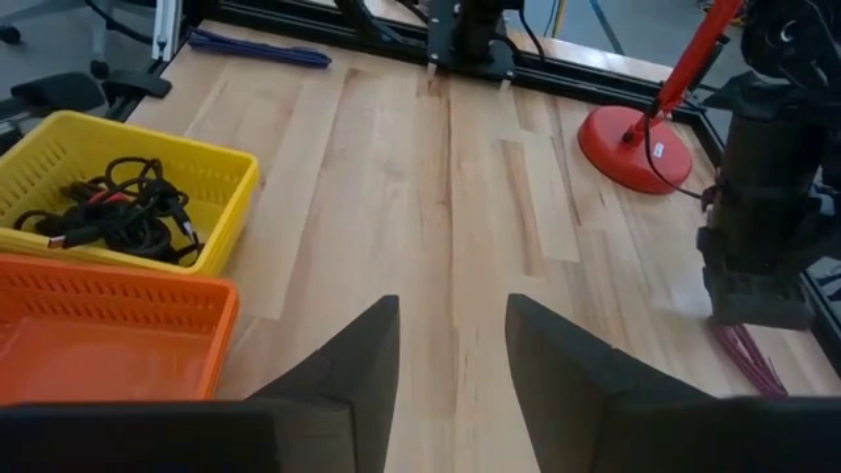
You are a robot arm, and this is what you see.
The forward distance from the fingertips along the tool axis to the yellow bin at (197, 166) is 9in.
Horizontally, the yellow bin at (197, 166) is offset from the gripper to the left.
